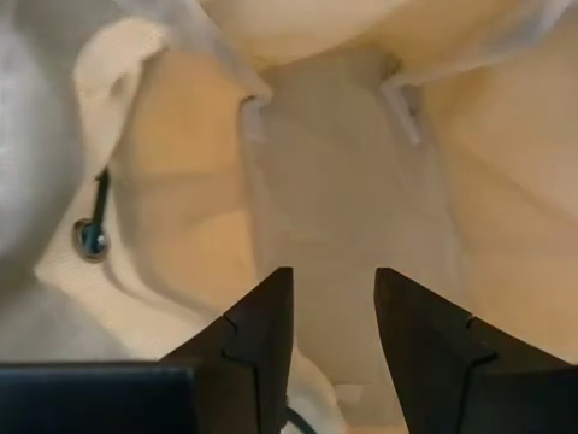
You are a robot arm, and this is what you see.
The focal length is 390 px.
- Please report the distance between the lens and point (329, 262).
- 8.2 in
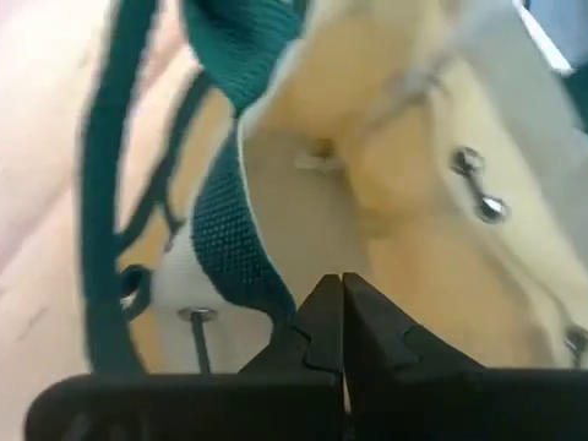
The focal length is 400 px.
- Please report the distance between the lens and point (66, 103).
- 7.4 in
